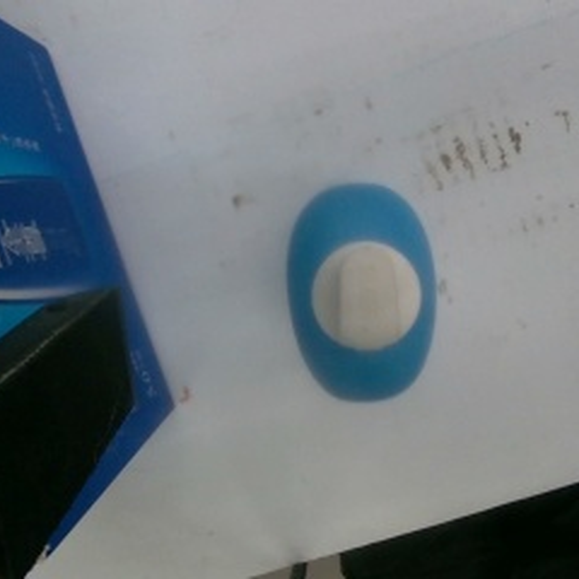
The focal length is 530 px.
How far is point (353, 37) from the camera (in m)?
0.32
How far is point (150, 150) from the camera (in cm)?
33.4
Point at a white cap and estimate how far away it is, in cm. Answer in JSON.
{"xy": [363, 293], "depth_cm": 14.7}
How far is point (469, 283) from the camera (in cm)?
34.4
